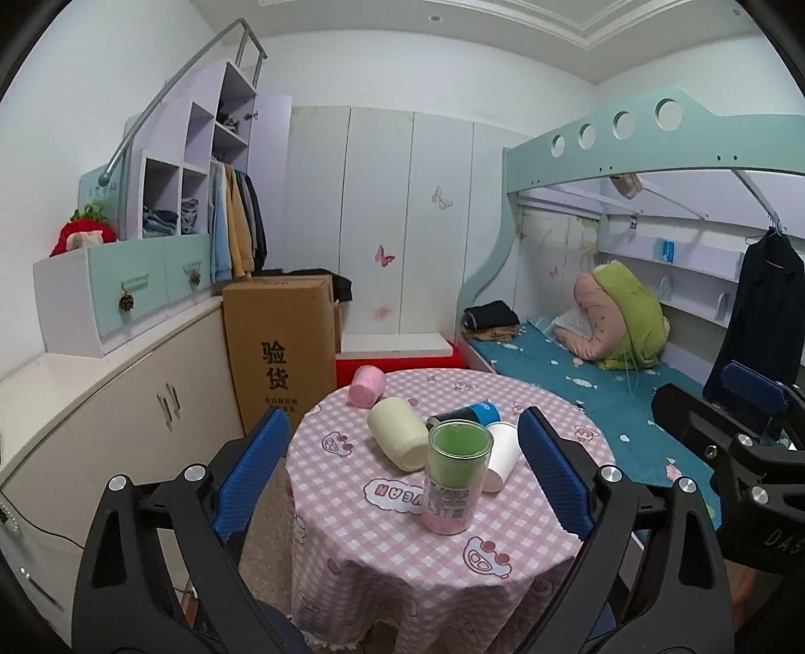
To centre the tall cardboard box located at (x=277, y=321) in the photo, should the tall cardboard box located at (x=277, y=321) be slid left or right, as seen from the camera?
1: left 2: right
2

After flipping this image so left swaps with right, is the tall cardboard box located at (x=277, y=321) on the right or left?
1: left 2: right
2

